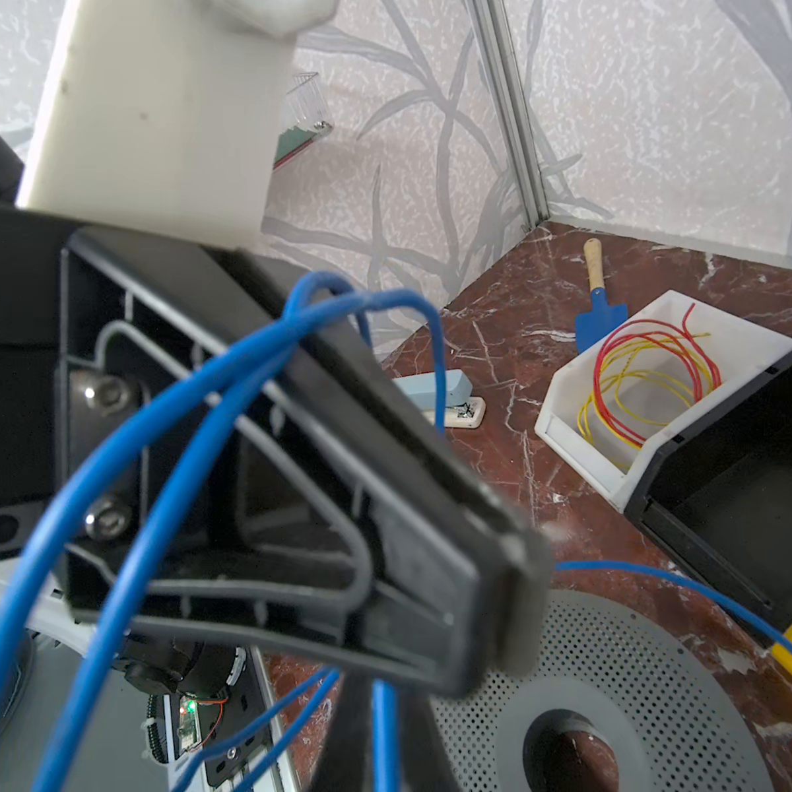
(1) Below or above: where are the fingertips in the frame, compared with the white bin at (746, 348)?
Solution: below
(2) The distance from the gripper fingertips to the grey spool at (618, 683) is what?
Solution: 10.8 inches
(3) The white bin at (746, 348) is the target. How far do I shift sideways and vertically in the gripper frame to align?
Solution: 12.9 inches right and 2.0 inches down
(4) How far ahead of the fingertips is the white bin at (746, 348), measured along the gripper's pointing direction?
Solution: 11.9 inches
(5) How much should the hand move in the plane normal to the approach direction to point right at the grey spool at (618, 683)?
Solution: 6.2 inches right and 7.6 inches down
